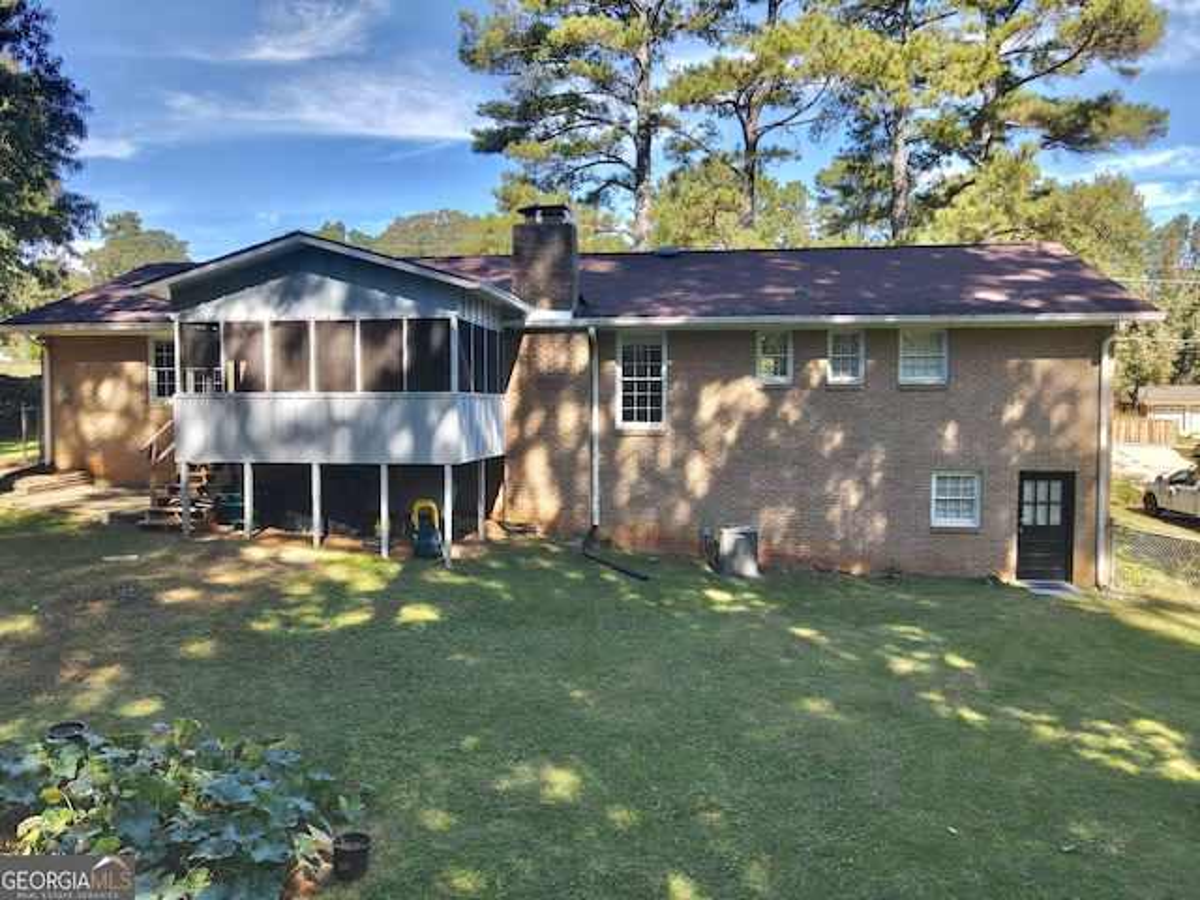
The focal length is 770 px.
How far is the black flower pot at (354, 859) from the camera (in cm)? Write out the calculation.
Edges: (350, 831), (350, 881)
Physical size ≈ 30.2 cm
Apparent size = 881 - 831 = 50 px
Distance = focal length × physical size / apparent size = 770 × 30.2 / 50 = 465.1 cm
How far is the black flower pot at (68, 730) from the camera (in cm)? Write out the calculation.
Edges: (46, 730), (86, 730)
Physical size ≈ 27.8 cm
Apparent size = 86 - 46 = 40 px
Distance = focal length × physical size / apparent size = 770 × 27.8 / 40 = 535.1 cm
